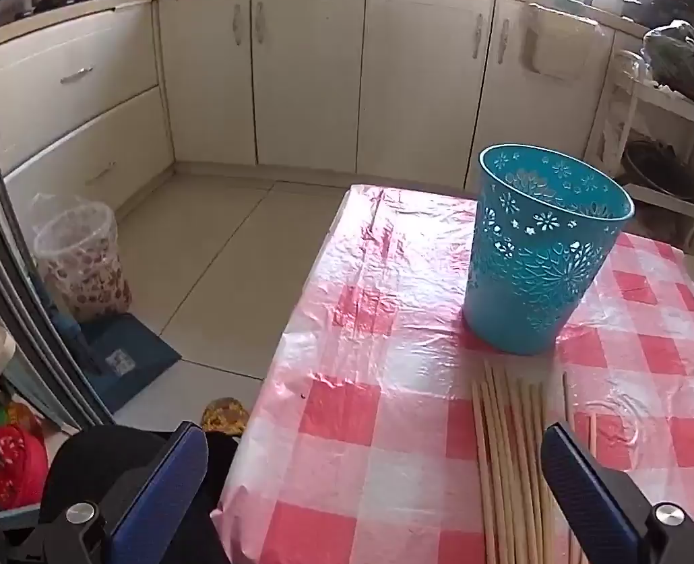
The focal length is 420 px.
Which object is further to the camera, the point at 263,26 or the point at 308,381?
the point at 263,26

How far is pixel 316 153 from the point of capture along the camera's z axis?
1.39m

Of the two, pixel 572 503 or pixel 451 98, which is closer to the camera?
pixel 572 503

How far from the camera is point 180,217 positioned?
1.33 metres

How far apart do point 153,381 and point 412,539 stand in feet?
2.51

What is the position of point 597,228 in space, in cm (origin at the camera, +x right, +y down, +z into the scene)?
(17.5, -4.0, 25.1)

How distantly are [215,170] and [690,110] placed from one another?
1.59 meters

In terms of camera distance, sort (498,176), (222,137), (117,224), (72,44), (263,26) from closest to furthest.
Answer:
1. (498,176)
2. (72,44)
3. (263,26)
4. (117,224)
5. (222,137)

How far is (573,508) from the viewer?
0.264ft

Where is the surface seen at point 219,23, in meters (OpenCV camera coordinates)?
(-0.430, -0.857, 1.132)

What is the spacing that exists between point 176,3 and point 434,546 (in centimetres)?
156.5

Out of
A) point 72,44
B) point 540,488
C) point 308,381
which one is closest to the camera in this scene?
point 540,488

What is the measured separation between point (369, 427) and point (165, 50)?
4.850ft

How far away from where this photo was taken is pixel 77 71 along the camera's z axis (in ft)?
2.95

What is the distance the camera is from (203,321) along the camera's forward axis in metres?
0.98

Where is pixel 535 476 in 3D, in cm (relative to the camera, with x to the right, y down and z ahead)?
(13.8, 14.1, 25.8)

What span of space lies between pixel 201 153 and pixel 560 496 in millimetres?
1621

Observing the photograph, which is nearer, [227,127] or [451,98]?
[451,98]

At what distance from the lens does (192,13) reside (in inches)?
43.94

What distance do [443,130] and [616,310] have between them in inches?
38.21

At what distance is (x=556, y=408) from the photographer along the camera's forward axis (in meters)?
0.31

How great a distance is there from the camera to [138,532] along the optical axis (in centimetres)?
6.8

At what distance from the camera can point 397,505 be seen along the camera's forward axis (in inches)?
9.65
